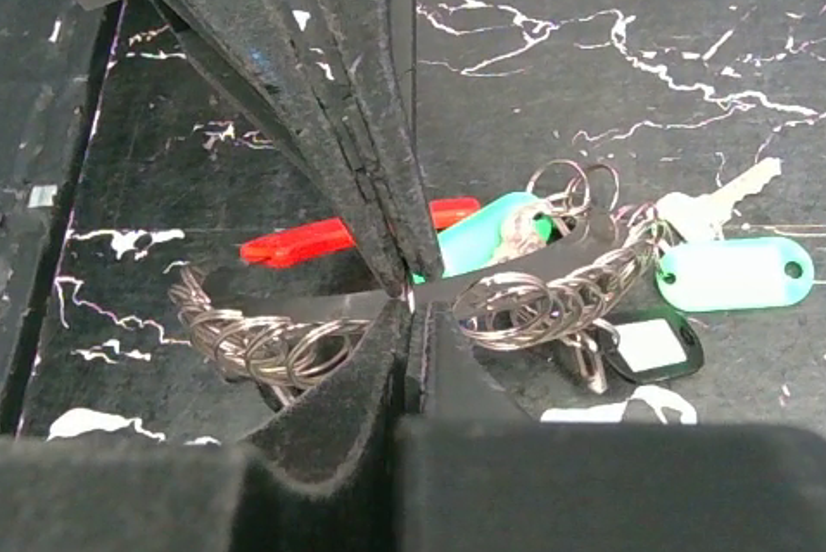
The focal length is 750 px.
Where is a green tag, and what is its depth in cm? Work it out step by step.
Position in the image: (750, 272)
Opposite edges: (657, 279), (812, 269)
Span in the image = √((812 - 657)² + (279 - 269)²) = 155 px
Real span ≈ 4.9 cm
Distance = focal length × real span / span in the image = 750 × 4.9 / 155 = 23.7 cm
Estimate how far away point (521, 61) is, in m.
0.281
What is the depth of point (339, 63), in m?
0.121
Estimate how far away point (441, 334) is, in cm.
11.8
